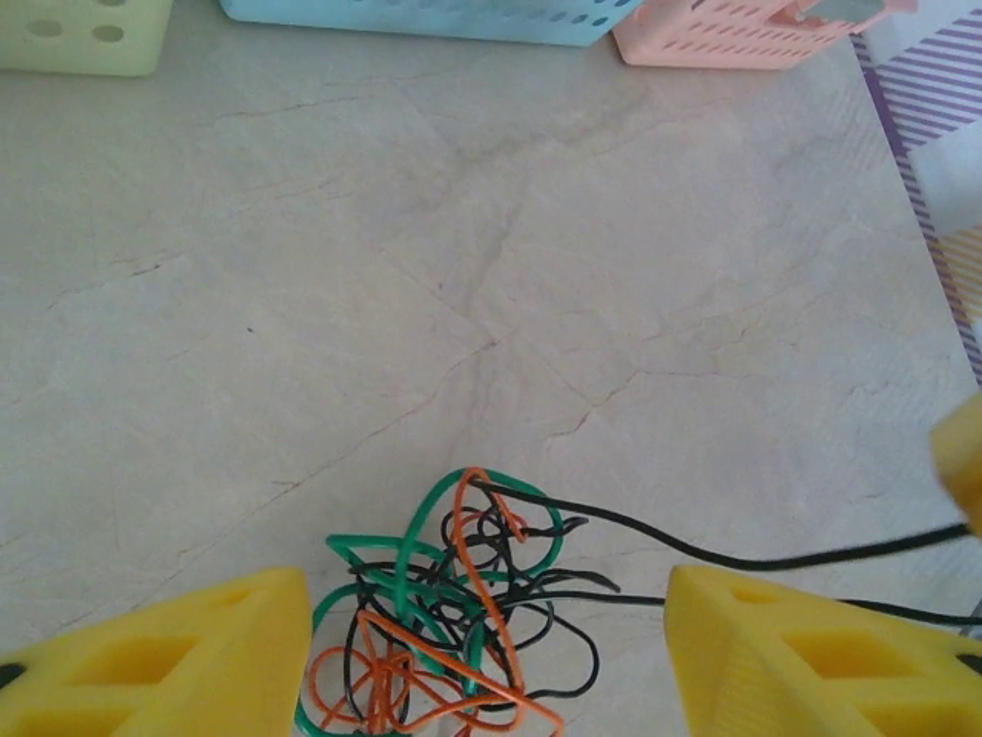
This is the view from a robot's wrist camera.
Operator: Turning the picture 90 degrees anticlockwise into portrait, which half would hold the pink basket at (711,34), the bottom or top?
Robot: Top
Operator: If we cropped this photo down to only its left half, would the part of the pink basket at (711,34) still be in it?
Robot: No
